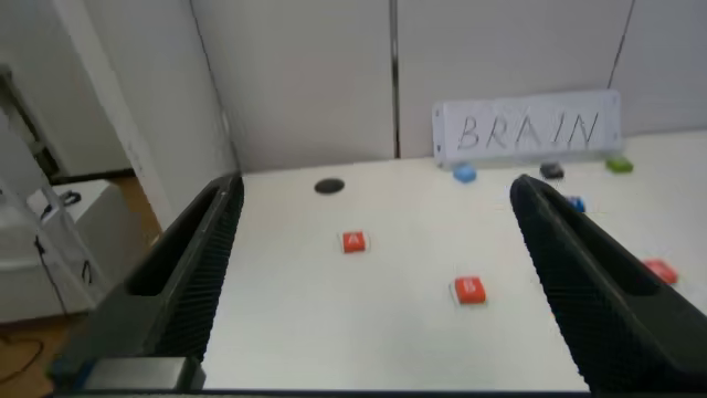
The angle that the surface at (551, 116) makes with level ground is 59 deg.
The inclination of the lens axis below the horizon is 34 deg.
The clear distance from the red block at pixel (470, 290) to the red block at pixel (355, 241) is 13.6 cm.
